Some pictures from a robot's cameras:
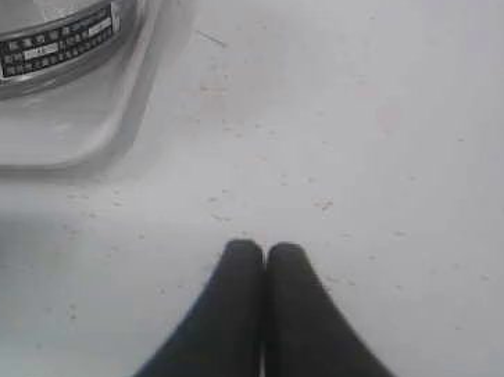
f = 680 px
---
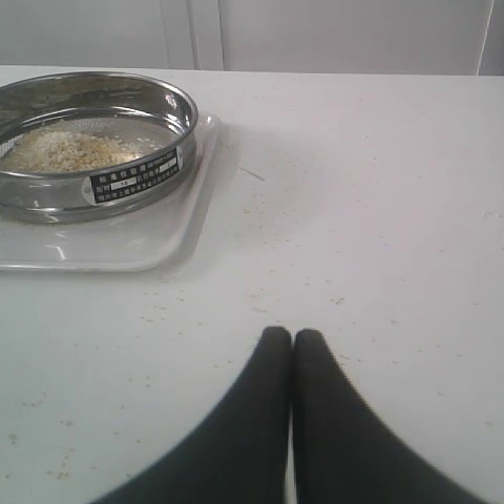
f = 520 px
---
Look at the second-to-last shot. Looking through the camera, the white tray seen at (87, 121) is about 415 mm away.
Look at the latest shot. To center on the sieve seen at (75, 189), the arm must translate left.
